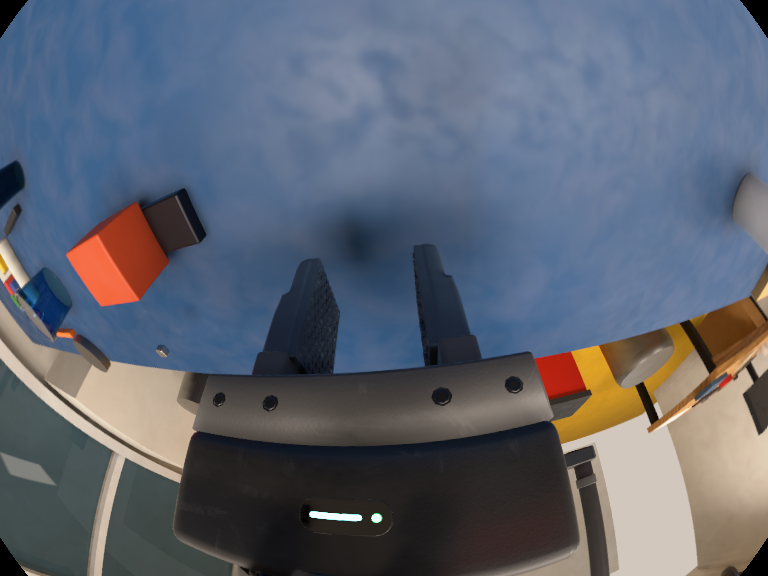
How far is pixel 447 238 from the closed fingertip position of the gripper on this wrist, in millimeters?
67

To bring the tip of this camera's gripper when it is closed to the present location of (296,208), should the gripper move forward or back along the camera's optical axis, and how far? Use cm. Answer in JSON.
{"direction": "forward", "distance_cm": 2.7}

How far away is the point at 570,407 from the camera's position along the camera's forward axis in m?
1.298

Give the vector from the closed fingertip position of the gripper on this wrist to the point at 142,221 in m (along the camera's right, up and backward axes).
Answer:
(-0.165, 0.045, -0.007)

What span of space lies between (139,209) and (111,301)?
0.245ft

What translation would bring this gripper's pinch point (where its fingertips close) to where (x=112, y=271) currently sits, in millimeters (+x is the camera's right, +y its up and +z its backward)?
(-172, 8, 14)

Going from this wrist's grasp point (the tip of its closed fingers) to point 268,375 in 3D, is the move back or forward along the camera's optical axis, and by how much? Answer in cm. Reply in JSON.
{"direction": "back", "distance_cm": 6.1}

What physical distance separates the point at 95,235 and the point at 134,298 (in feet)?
0.171

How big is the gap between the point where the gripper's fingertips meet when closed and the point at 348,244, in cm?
5.4

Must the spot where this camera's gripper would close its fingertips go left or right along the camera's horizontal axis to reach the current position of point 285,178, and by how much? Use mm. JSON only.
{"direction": "left", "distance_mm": 52}

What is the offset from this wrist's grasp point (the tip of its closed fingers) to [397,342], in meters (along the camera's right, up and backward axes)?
(0.017, -0.051, -0.111)

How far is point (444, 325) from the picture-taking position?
8.2 centimetres

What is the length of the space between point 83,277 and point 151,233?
0.246 ft

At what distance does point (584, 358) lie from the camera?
169.0 centimetres

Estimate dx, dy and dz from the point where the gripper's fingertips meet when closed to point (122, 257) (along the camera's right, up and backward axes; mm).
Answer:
(-165, 17, 10)

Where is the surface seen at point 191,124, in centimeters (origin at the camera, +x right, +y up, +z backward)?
(-11.5, 9.7, -11.6)

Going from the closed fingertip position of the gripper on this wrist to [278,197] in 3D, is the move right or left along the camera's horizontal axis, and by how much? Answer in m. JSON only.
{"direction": "left", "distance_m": 0.058}

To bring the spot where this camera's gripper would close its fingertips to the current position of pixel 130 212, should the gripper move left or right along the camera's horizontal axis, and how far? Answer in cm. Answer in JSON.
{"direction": "left", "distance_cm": 16.7}

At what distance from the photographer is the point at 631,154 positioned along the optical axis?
11.7 cm

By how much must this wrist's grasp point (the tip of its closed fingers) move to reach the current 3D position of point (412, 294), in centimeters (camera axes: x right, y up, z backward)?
(2.7, -0.7, -7.2)
